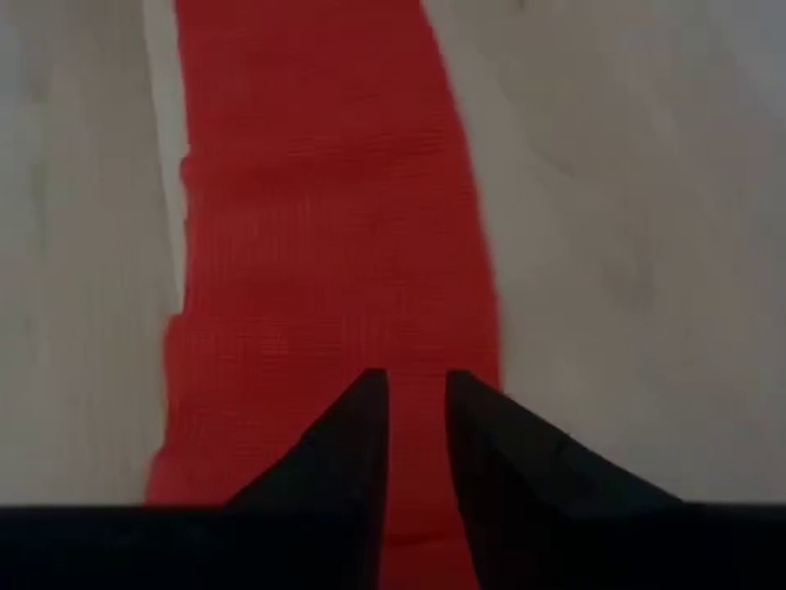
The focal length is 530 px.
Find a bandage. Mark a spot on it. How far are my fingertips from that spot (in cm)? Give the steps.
Where the fingertips would meet: at (420, 393), depth ≈ 11.0 cm
Bandage: at (326, 246), depth ≈ 16.3 cm
Forward = object depth − fingertip depth = 16.3 − 11.0 = 5.3 cm
Right of the fingertips ≈ -2.4 cm
Down from the fingertips ≈ -3.5 cm
Total distance = √(forward² + right² + down²) = √(5.3² + (-2.4)² + (-3.5)²) = 6.8 cm
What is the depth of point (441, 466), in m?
0.14
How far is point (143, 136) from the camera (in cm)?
19.6
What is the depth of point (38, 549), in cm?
3.6
